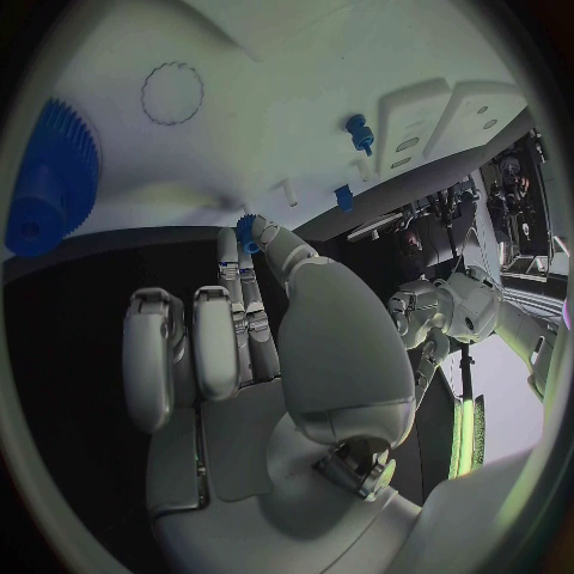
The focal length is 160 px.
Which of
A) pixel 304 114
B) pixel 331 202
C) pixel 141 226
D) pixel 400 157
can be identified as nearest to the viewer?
pixel 304 114

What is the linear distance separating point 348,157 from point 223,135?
0.356 feet

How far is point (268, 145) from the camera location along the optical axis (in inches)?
3.28

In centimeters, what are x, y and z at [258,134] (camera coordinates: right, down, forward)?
(-1.3, -6.7, 7.3)

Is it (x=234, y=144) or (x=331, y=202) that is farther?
(x=331, y=202)

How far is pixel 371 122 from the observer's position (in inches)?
3.17

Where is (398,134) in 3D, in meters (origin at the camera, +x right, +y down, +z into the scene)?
(0.089, -0.094, 0.083)

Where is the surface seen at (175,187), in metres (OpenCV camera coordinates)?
(-0.065, -0.049, 0.079)

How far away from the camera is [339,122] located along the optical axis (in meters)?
0.08

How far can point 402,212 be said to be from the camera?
1158mm

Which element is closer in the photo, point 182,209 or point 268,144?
point 268,144

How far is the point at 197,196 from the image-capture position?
0.10 meters

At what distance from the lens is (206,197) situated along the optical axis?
4.16 inches

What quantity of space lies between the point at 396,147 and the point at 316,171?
3.01 inches

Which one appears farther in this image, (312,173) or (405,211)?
(405,211)

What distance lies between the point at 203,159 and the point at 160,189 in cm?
3.1

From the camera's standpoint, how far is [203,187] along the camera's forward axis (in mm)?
94

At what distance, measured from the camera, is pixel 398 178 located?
0.657ft

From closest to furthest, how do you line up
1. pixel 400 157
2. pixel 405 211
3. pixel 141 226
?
pixel 141 226
pixel 400 157
pixel 405 211

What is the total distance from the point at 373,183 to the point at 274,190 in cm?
15.7

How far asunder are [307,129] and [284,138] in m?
0.01

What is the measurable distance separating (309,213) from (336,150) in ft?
0.43

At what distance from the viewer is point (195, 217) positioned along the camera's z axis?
122 millimetres
